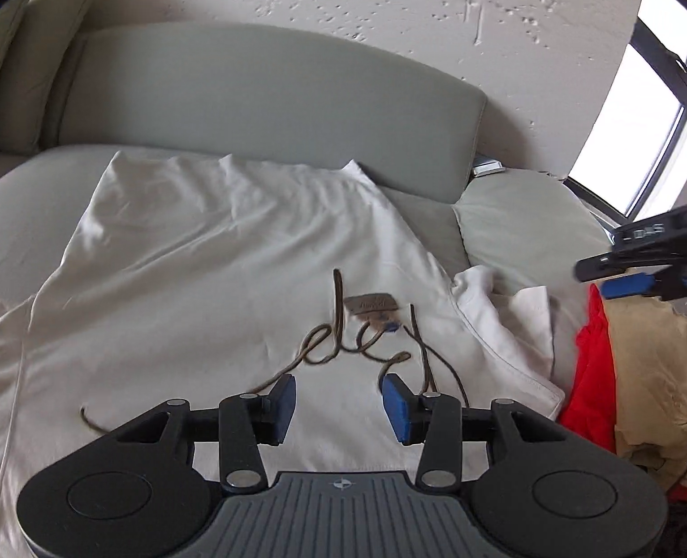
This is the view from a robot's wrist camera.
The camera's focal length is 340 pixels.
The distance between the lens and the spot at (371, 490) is 5 cm.
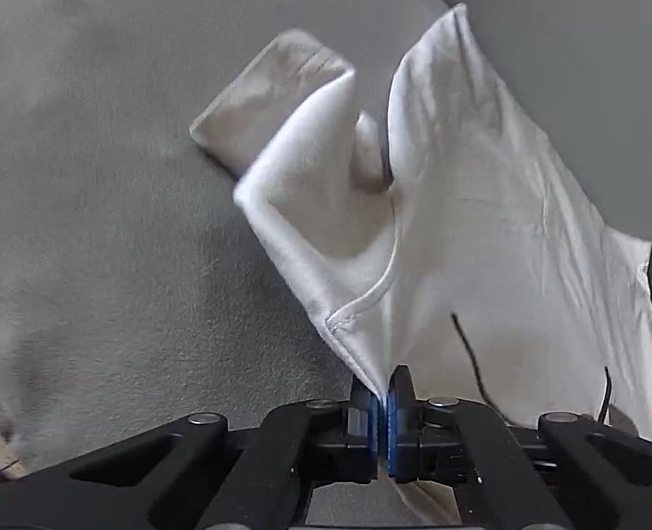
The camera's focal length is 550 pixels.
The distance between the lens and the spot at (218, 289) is 20 cm.
